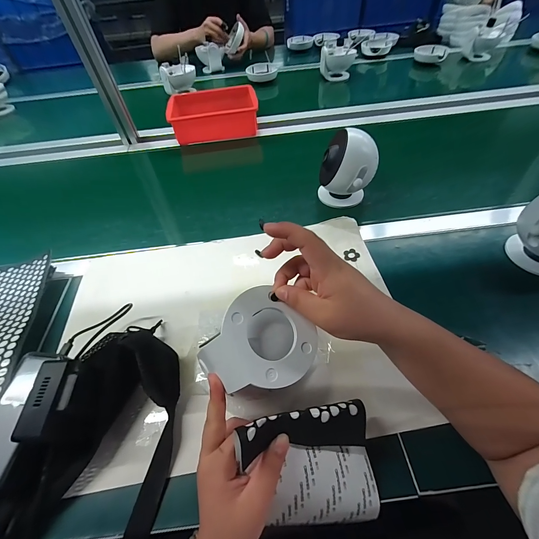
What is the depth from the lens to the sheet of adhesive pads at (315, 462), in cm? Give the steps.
Opposite edges: (238, 471), (366, 451)
Real span across the line of sight ≈ 12.1 cm
Span in the image = √((366 - 238)² + (471 - 451)²) = 130 px
Focal length ≈ 280 px
Distance from the camera = focal length · real span / span in the image = 280 · 12.1 / 130 = 26.1 cm
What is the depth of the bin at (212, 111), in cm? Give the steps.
Opposite edges: (165, 118), (258, 106)
Real span across the line of sight ≈ 26.8 cm
Span in the image = √((258 - 165)² + (118 - 106)²) = 94 px
Distance from the camera = focal length · real span / span in the image = 280 · 26.8 / 94 = 79.8 cm
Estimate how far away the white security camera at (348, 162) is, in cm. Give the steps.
Opposite edges: (360, 129), (335, 208)
Real span across the line of sight ≈ 16.0 cm
Span in the image = √((360 - 335)² + (208 - 129)²) = 83 px
Distance from the camera = focal length · real span / span in the image = 280 · 16.0 / 83 = 54.0 cm
